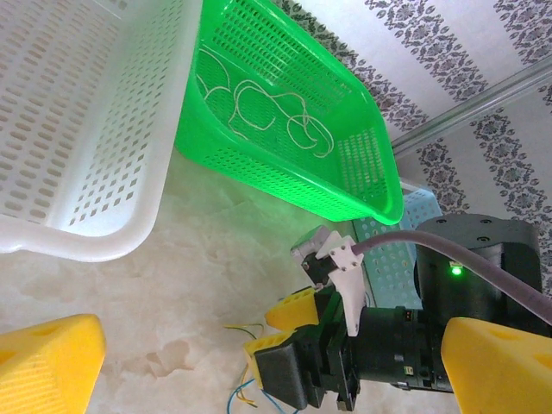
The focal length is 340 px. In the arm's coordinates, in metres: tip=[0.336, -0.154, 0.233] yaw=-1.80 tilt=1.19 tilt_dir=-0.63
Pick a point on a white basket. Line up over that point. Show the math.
White basket: pixel (95, 69)
Going straight down, the gripper lands at: (46, 385)
Error right in the picture ≈ -0.051 m, ignoring height (the point only appears right of the landing spot because of the viewpoint)
Error up in the picture ≈ 0.277 m
Picture right, in the arm's axes = (cos(yaw), sin(yaw)) = (cos(-1.80), sin(-1.80)) = (-0.227, -0.974)
Picture up, in the arm's axes = (-sin(yaw), cos(yaw)) = (0.974, -0.227)
Move = error right × picture right + error up × picture up = -0.051 × (-0.227, -0.974) + 0.277 × (0.974, -0.227) = (0.281, -0.013) m
Goal = tip + move = (0.336, -0.154) + (0.281, -0.013) = (0.617, -0.167) m
Distance to move = √(0.281² + (-0.013)²) = 0.281 m
Lined up before the move (within 0.02 m)? 0.281 ≥ 0.02, so no
